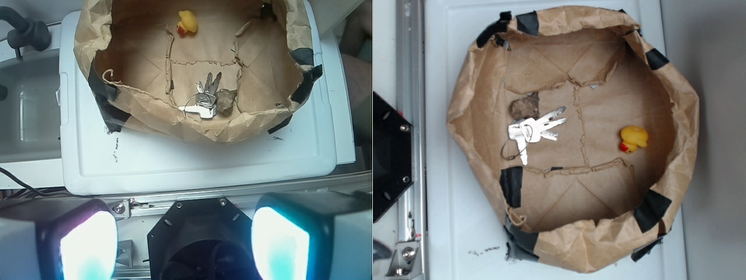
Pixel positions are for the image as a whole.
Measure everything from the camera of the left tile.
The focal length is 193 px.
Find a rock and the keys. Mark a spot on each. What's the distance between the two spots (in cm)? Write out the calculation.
Rock: pixel (225, 100), depth ~ 26.1 cm
Keys: pixel (205, 100), depth ~ 28.0 cm
Offset across the image ~ 2.4 cm
Depth offset = 28.0 - 26.1 = 1.9 cm
Total distance = sqrt(offset across the image**2 + depth offset**2) = sqrt(2.4**2 + 1.9**2) = 3.1 cm
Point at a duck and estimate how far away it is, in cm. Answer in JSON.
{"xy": [188, 22], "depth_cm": 27.2}
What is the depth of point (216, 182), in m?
0.28
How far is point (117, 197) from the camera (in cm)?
27.8
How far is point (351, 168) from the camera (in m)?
0.28
